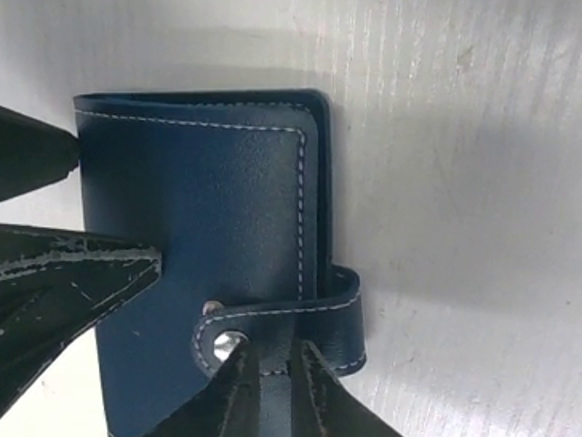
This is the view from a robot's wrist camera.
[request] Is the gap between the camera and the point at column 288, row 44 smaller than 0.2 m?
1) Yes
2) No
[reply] 1
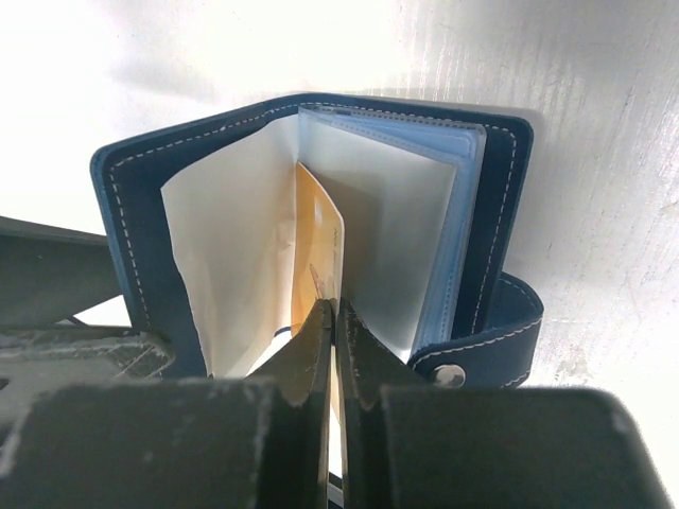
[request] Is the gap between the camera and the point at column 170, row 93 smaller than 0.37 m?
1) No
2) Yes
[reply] 2
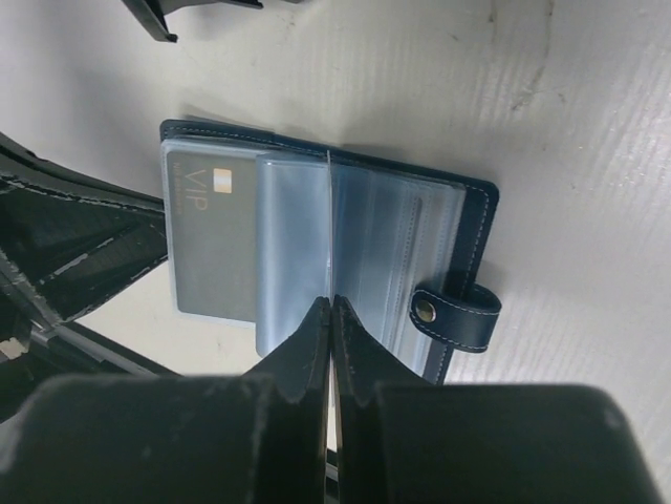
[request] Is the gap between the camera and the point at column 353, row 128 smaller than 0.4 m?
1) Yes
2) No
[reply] 1
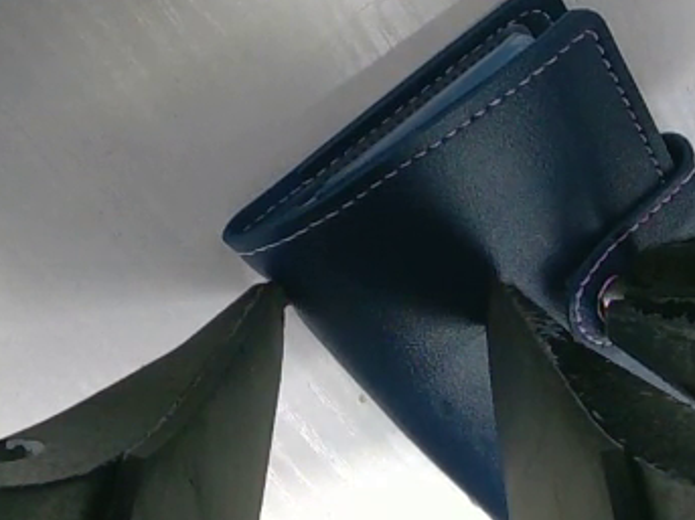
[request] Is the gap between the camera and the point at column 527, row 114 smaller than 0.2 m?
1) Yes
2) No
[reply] 1
